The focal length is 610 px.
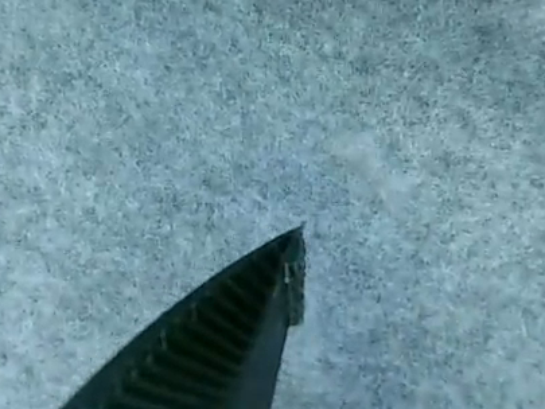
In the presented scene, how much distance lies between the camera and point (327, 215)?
6.62 inches

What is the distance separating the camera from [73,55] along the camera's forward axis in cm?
18.0

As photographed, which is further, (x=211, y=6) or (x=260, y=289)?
(x=211, y=6)

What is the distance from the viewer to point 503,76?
15.1 cm

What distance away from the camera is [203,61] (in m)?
0.170

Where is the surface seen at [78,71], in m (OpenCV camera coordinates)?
(-0.056, -0.038, 0.180)

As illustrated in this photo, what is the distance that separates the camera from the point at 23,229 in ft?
0.634

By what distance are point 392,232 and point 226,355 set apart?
77 mm

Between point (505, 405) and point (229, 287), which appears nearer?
point (229, 287)

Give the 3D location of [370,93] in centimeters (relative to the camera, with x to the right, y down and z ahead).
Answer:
(2.6, -3.0, 16.0)

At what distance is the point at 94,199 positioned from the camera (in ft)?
0.606

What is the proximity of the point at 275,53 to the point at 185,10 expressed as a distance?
0.028m

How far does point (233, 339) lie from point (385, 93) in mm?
85

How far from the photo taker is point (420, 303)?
0.167 metres

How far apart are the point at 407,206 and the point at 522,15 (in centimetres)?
5.7

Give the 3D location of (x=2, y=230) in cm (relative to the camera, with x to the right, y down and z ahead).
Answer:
(-8.2, 0.8, 19.6)

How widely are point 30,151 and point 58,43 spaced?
0.108 feet

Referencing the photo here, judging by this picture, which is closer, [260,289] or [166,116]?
[260,289]

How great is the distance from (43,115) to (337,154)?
0.288ft

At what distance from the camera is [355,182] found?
16.5 cm

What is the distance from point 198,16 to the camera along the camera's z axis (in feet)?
0.553
